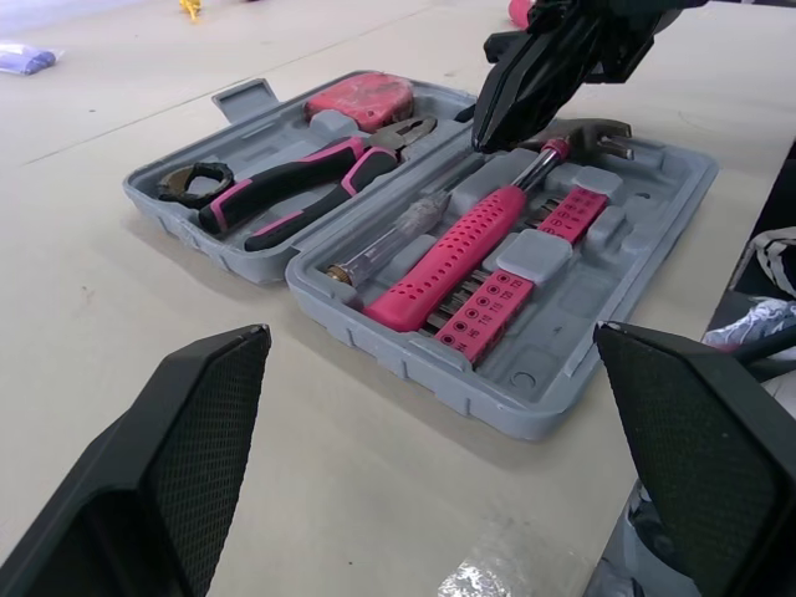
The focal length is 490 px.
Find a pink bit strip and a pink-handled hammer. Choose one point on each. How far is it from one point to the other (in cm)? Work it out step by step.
Pink bit strip: at (498, 306), depth ≈ 17.8 cm
Pink-handled hammer: at (460, 248), depth ≈ 19.8 cm
Difference in the image plane ≈ 2.6 cm
Depth difference = 19.8 − 17.8 = 2.0 cm
Straight-line distance = √(difference in the image plane² + depth difference²) = √(2.6² + 2.0²) = 3.3 cm
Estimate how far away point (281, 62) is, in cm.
44.8
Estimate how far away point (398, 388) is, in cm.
16.9
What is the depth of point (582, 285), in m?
0.195
